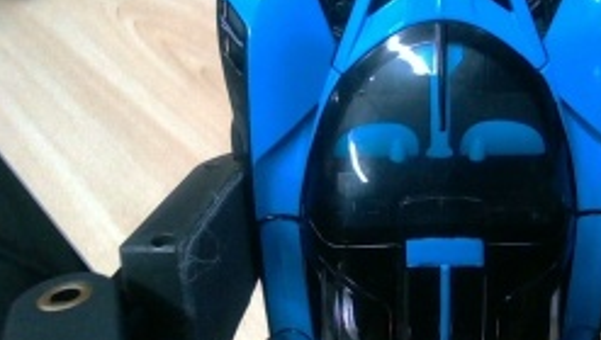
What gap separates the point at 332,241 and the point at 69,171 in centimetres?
29.4

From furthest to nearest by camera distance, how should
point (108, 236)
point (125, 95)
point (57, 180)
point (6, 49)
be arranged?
point (6, 49) → point (125, 95) → point (57, 180) → point (108, 236)

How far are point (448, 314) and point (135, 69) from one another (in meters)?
0.345

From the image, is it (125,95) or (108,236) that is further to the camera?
(125,95)

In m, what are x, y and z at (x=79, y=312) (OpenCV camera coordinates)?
(-0.025, 0.017, 0.065)

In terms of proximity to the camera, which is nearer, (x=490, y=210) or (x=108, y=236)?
(x=490, y=210)

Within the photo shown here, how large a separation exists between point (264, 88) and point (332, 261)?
0.029m

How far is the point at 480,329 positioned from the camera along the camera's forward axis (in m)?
0.079

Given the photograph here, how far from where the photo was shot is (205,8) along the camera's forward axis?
0.406 meters

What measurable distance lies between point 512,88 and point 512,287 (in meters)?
0.031

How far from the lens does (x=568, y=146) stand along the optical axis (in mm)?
76

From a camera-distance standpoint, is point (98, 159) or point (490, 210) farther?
point (98, 159)

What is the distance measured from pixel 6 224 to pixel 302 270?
0.365m

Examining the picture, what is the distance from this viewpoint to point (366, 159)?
0.079 meters

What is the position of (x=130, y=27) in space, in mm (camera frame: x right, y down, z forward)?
(-125, -106, 413)

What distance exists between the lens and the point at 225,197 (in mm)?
83

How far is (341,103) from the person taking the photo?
80mm

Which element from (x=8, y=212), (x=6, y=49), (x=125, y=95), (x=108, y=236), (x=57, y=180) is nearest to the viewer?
(x=108, y=236)

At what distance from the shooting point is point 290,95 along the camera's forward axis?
0.271ft

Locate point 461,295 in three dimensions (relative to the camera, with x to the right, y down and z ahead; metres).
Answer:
(0.024, 0.019, 0.078)

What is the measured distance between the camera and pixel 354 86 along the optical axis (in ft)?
0.258

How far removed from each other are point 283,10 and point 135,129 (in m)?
0.284

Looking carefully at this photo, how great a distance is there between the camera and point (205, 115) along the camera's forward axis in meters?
0.338
